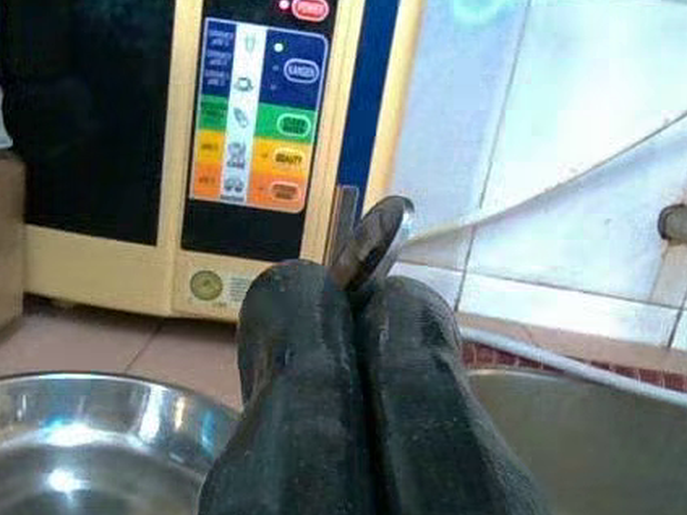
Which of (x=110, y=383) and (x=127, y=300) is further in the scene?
(x=127, y=300)

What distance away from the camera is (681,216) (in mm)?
536

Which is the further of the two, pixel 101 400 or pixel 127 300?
pixel 127 300

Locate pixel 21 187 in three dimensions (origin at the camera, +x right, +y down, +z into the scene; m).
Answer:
(-0.178, -0.039, 0.354)

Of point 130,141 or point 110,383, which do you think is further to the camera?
point 130,141

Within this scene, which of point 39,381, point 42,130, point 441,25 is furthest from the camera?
point 441,25

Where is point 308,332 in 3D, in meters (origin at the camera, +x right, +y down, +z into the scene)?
(-0.004, 0.009, 0.080)

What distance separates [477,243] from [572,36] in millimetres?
174

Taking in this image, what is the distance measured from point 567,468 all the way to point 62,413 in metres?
0.39

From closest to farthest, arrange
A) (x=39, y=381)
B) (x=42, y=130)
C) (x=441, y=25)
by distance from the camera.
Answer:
(x=39, y=381)
(x=42, y=130)
(x=441, y=25)

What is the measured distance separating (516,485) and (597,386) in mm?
474

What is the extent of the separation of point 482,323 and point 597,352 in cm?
9.3

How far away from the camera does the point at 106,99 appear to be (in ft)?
1.18

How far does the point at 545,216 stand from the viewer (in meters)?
0.55

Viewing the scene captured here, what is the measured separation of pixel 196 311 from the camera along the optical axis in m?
0.39

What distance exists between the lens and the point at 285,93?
364 mm

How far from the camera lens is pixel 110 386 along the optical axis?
283mm

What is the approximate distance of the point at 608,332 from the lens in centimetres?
58.1

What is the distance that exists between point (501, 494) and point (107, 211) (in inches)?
13.87

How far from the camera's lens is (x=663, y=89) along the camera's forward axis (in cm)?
53.0

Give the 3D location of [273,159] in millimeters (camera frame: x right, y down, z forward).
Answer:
(-41, -55, 373)

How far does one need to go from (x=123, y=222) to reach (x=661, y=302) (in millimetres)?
452

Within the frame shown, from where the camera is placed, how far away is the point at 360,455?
2.48 inches
